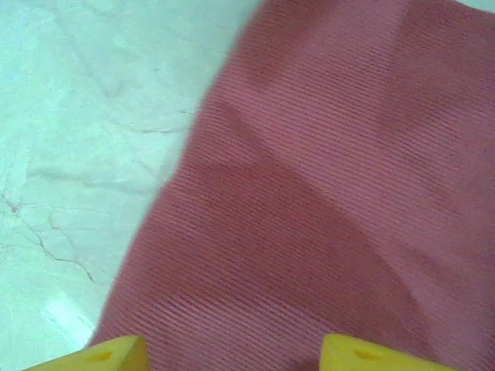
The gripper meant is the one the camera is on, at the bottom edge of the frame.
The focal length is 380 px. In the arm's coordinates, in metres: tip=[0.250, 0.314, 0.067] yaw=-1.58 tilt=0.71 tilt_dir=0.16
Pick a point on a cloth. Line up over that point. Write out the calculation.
Cloth: pixel (358, 171)
Where the gripper would land: (245, 344)
Offset right in the image ≈ 0.039 m
Offset up in the image ≈ 0.056 m
Image right, in the arm's axes = (cos(yaw), sin(yaw)) = (cos(-1.58), sin(-1.58)) = (-0.009, -1.000)
Image up, in the arm's axes = (-sin(yaw), cos(yaw)) = (1.000, -0.009)
Move = offset right * image right + offset up * image up = 0.039 * (-0.009, -1.000) + 0.056 * (1.000, -0.009) = (0.056, -0.040) m
Target = tip + move = (0.250, 0.314) + (0.056, -0.040) = (0.306, 0.274) m
Distance to move = sqrt(0.056^2 + (-0.040)^2) = 0.069 m
Already lined up (within 0.02 m)? 0.069 >= 0.02, so no
